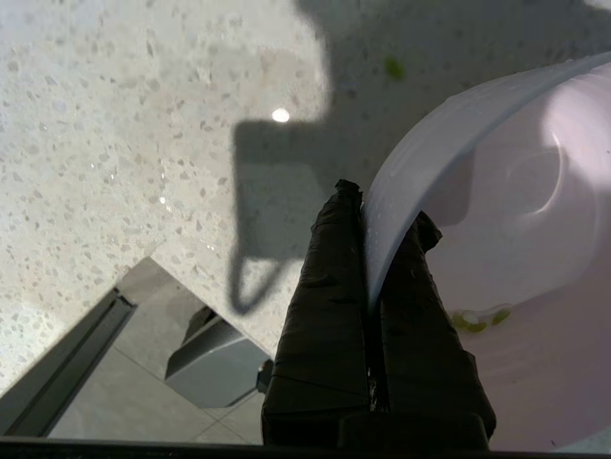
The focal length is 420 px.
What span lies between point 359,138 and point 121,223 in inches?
3.93

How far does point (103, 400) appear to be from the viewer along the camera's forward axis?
153.0 cm

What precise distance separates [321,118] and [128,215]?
85 mm

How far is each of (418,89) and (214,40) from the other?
0.07 metres

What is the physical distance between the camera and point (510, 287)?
0.18 m

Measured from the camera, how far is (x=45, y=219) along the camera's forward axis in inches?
6.61

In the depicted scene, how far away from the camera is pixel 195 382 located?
3.584 feet

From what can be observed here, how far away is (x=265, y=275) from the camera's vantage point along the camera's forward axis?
175 millimetres

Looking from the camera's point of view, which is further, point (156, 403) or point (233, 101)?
point (156, 403)

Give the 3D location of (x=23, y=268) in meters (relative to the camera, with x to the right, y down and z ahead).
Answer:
(-0.120, 0.017, 0.178)

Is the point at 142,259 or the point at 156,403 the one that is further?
the point at 156,403

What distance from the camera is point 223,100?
145 mm

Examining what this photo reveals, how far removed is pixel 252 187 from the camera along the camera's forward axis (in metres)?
0.16

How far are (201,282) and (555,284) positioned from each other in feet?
0.51

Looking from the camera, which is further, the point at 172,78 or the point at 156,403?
the point at 156,403

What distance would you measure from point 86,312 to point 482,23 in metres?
0.20

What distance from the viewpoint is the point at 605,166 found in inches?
6.03

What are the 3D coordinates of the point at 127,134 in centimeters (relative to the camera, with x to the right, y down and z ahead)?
(-6.5, -3.4, 15.2)

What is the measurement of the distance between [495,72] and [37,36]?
155 mm

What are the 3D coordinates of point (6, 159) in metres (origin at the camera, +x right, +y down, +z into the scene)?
(-0.113, -0.026, 0.158)

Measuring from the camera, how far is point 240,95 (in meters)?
0.14
